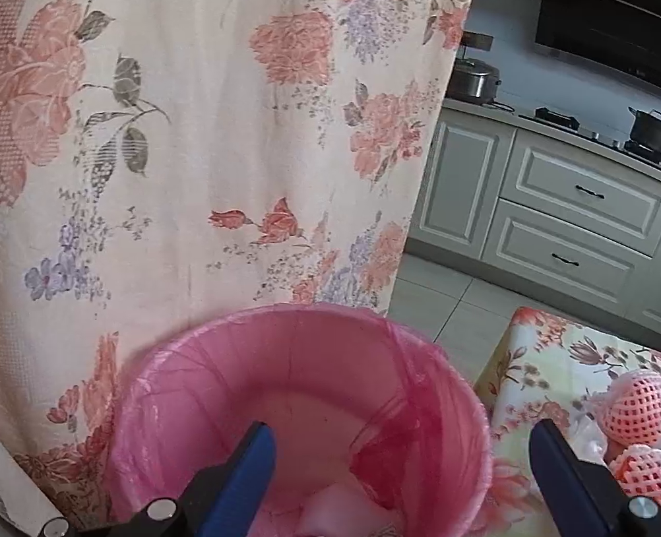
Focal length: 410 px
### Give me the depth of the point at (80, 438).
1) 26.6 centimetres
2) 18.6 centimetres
2)

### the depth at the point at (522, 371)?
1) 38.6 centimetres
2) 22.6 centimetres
1)

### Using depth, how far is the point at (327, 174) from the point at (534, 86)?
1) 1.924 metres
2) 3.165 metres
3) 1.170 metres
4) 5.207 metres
1)

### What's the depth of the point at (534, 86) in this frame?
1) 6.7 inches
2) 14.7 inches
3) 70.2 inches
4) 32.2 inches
3)

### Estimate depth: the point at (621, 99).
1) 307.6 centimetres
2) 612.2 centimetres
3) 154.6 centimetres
3)

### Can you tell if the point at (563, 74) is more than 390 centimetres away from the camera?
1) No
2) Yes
1)

